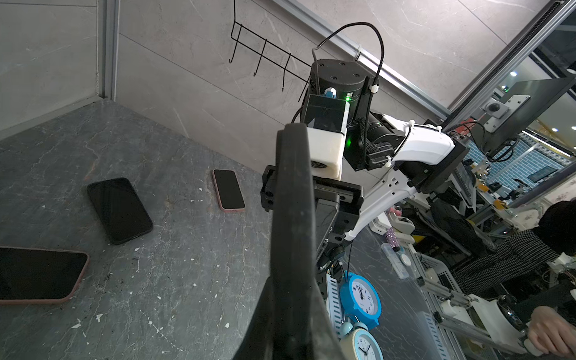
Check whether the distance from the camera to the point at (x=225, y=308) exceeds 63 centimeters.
No.
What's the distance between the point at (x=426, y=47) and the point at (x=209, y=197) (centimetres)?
72.7
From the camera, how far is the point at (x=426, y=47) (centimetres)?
57.0
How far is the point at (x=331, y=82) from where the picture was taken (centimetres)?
20.6
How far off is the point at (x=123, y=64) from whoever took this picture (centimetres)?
65.7
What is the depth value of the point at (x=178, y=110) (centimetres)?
73.4
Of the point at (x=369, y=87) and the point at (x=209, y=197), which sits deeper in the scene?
point at (x=209, y=197)
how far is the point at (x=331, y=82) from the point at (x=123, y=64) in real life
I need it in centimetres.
76.9
